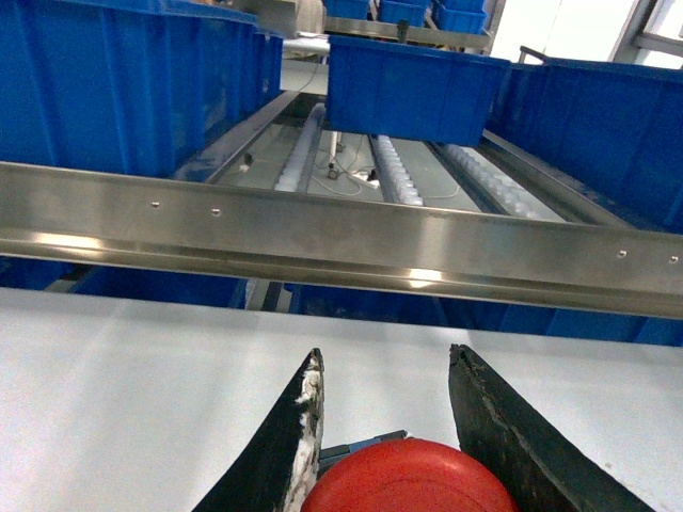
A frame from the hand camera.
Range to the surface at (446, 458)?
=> 71 millimetres
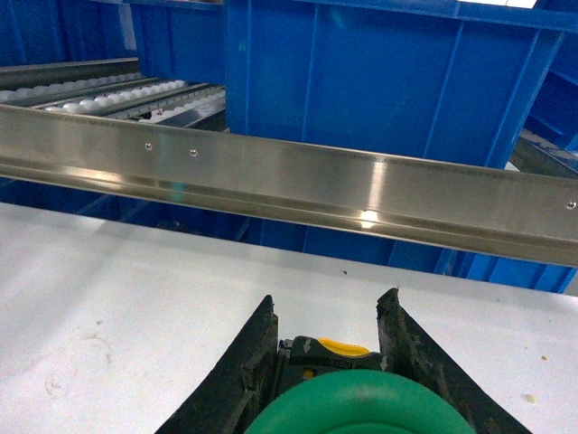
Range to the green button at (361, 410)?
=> 62 millimetres
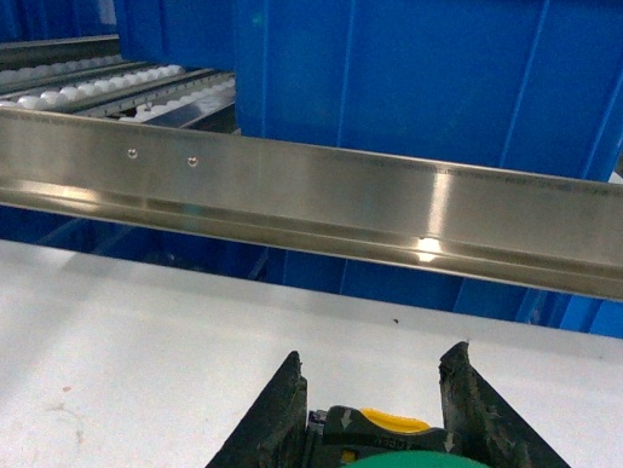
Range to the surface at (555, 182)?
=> 370 millimetres
